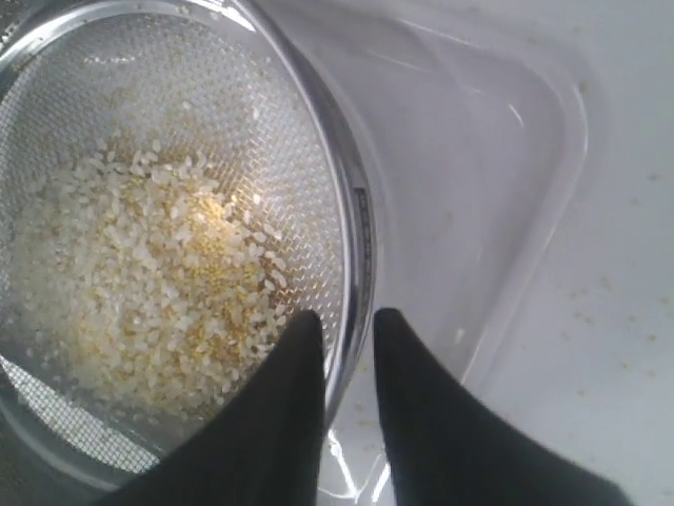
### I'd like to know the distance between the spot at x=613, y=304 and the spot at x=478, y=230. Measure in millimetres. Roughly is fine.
around 44 millimetres

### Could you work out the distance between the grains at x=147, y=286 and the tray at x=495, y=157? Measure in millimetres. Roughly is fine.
around 129 millimetres

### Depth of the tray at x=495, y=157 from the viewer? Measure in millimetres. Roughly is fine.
around 161 millimetres

